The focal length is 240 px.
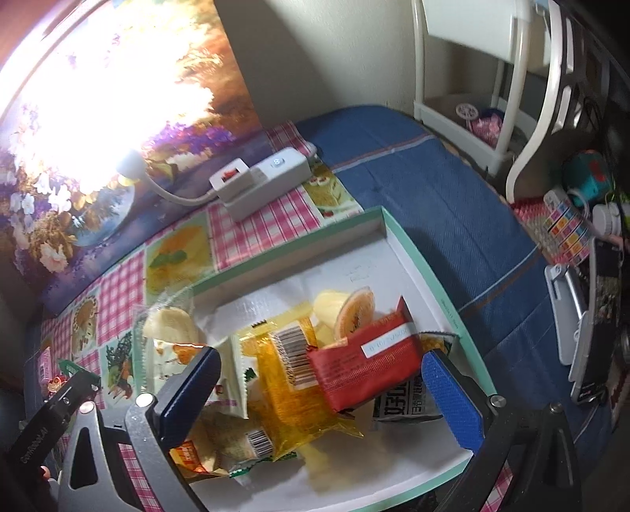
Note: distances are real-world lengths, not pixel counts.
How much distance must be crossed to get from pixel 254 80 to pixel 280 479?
0.518 metres

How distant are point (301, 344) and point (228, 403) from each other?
7.1 cm

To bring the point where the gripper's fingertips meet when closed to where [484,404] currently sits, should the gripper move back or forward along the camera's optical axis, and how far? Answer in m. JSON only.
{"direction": "back", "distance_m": 0.069}

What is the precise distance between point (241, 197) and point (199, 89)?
0.159 m

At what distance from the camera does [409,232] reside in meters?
0.234

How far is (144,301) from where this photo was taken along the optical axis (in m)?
0.256

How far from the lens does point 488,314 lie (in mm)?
182

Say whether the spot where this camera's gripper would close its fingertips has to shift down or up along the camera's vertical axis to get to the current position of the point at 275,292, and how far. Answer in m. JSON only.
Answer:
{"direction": "up", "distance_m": 0.023}

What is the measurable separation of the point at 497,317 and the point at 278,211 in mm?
263

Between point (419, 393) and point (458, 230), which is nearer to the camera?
point (419, 393)

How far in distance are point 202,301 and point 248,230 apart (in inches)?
3.87

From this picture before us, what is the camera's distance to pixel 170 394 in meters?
0.067

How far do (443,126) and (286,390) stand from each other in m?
0.466

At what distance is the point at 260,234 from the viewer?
0.265 m

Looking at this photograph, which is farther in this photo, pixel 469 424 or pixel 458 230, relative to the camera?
pixel 458 230

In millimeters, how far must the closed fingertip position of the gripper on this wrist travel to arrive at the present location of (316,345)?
37

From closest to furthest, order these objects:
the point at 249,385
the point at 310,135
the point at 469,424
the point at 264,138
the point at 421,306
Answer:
the point at 469,424, the point at 249,385, the point at 421,306, the point at 264,138, the point at 310,135

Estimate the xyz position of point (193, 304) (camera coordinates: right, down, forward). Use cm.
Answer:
(-13.0, 2.7, 22.4)

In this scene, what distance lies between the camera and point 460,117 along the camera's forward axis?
36.9 cm

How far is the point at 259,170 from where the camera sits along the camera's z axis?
275 millimetres

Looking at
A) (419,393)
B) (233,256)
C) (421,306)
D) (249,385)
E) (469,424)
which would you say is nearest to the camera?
(469,424)

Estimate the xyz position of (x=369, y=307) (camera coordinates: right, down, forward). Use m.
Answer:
(0.040, 0.023, 0.188)

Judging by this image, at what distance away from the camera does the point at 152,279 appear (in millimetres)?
269

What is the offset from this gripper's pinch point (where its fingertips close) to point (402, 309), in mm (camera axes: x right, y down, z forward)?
(52, -16, 17)

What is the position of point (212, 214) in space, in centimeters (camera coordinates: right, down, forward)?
(-14.6, -8.6, 30.0)

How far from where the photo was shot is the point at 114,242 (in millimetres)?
282

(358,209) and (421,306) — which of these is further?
(358,209)
